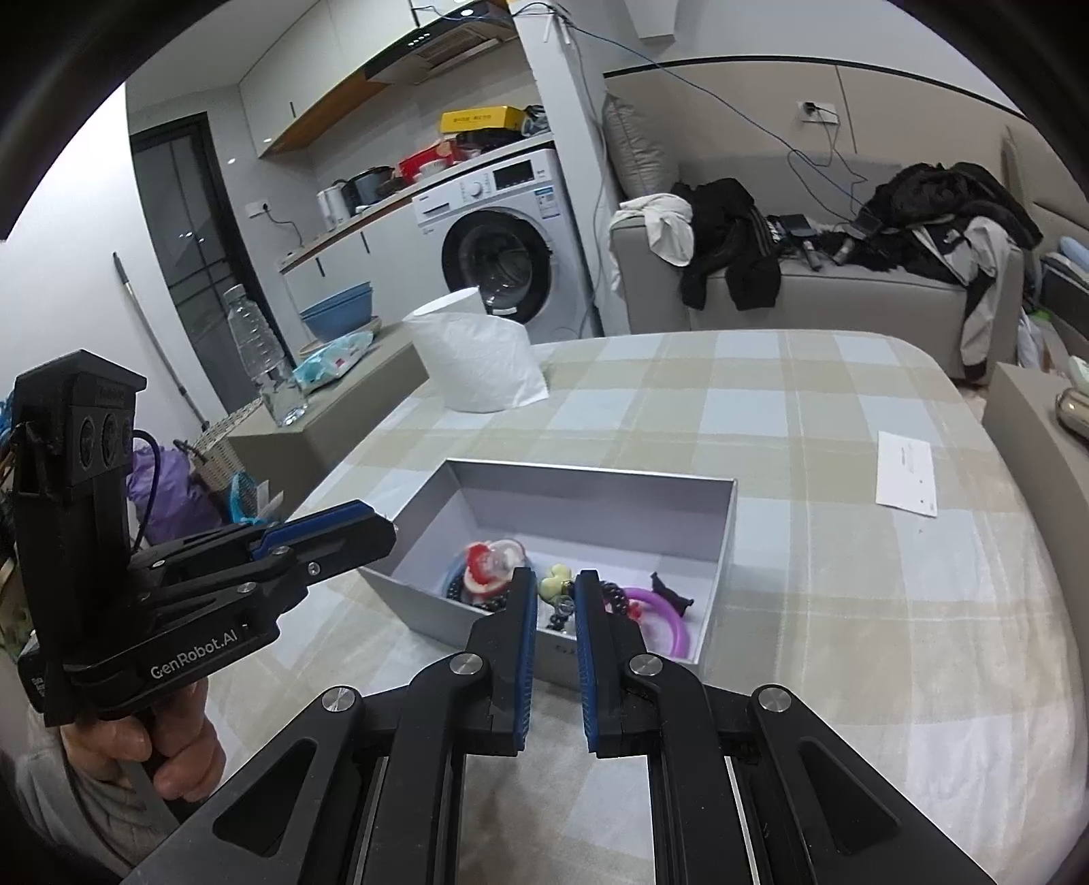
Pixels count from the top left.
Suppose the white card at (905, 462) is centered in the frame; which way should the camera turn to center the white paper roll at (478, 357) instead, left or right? Left.
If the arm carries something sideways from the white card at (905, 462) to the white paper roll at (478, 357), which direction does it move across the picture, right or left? Left.
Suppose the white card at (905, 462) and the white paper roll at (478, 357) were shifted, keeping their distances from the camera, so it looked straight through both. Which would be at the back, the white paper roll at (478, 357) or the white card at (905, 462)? The white paper roll.
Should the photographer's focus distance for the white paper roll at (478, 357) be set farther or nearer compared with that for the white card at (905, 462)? Farther.
